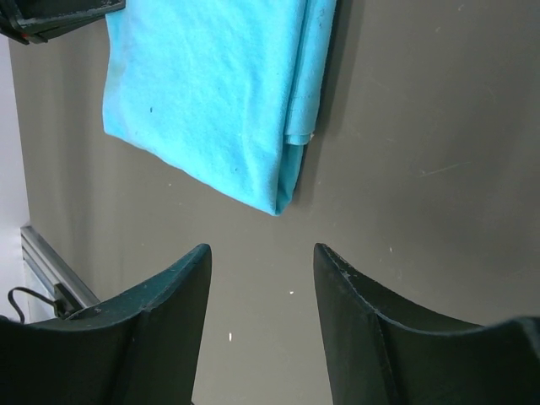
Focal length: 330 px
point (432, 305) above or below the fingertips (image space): Below
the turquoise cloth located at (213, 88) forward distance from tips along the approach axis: 11 cm
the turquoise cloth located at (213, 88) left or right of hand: Left
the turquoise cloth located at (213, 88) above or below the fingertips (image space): Above
